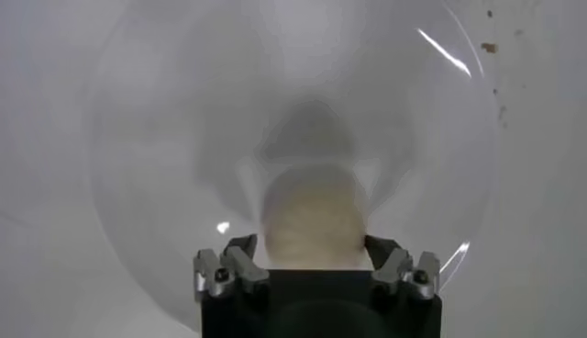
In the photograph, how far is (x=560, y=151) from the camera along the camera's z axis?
10.72 inches

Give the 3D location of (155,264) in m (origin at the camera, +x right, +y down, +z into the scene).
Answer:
(-0.113, 0.075, 0.239)

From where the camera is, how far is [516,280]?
0.274 meters

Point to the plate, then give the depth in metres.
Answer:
(166, 139), 0.234 metres

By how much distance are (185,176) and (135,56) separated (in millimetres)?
100

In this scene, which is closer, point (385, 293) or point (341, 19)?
point (385, 293)

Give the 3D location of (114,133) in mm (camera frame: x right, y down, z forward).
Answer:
(-142, -28, 232)

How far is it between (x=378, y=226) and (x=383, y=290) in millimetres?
111

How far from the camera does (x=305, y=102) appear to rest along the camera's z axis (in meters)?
0.241

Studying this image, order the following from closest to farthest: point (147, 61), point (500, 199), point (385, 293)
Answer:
point (385, 293)
point (147, 61)
point (500, 199)

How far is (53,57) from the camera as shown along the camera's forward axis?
0.752 ft

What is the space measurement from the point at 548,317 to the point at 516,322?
3.2 centimetres

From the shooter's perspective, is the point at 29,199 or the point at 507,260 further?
the point at 507,260

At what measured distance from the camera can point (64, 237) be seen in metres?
0.235

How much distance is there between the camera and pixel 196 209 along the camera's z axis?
0.241 metres

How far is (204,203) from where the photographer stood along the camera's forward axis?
0.793 feet

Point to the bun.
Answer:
(311, 215)

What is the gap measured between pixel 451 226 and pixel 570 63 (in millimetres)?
183

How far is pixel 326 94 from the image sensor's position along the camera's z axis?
0.242 metres
